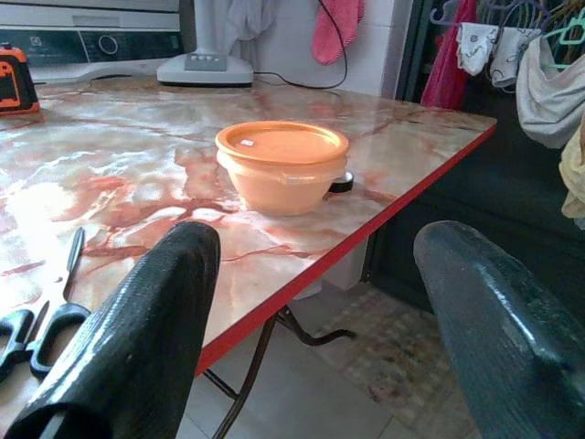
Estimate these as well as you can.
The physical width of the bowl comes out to 0.108 meters.
